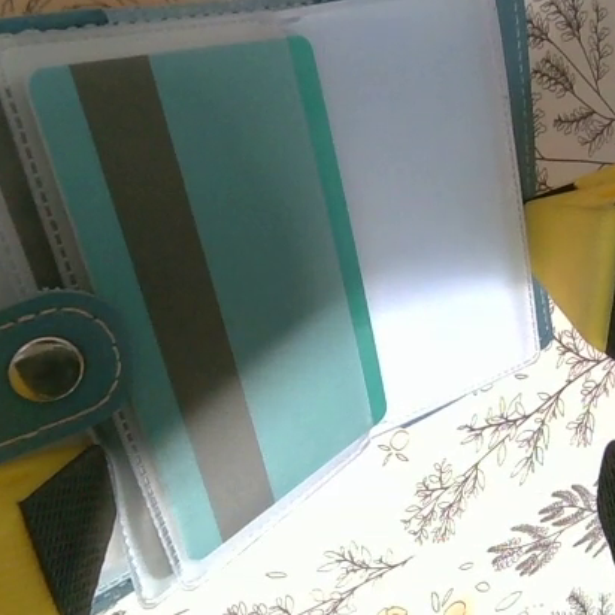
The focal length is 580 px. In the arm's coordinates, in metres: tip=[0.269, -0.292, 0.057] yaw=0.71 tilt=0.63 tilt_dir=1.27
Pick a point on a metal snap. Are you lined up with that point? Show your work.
Metal snap: at (47, 369)
Where the gripper would land if it went straight down: (290, 419)
Offset right in the picture ≈ -0.042 m
Offset up in the picture ≈ 0.020 m
Picture right, in the arm's axes = (cos(yaw), sin(yaw)) = (cos(0.71), sin(0.71)) = (0.758, 0.652)
Picture up, in the arm's axes = (-sin(yaw), cos(yaw)) = (-0.652, 0.758)
Move = offset right · picture right + offset up · picture up = -0.042 · (0.758, 0.652) + 0.020 · (-0.652, 0.758) = (-0.045, -0.012) m
Target = tip + move = (0.269, -0.292) + (-0.045, -0.012) = (0.224, -0.304) m
Distance to move = √((-0.045)² + (-0.012)²) = 0.047 m
Lined up (within 0.02 m)? 0.047 ≥ 0.02, so no
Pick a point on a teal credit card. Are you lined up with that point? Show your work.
Teal credit card: at (193, 158)
Where the gripper would land if it went straight down: (290, 419)
Offset right in the picture ≈ -0.017 m
Offset up in the picture ≈ 0.050 m
Picture right, in the arm's axes = (cos(yaw), sin(yaw)) = (cos(0.71), sin(0.71)) = (0.758, 0.652)
Picture up, in the arm's axes = (-sin(yaw), cos(yaw)) = (-0.652, 0.758)
Move = offset right · picture right + offset up · picture up = -0.017 · (0.758, 0.652) + 0.050 · (-0.652, 0.758) = (-0.045, 0.027) m
Target = tip + move = (0.269, -0.292) + (-0.045, 0.027) = (0.224, -0.265) m
Distance to move = √((-0.045)² + 0.027²) = 0.052 m
Lined up (within 0.02 m)? 0.052 ≥ 0.02, so no
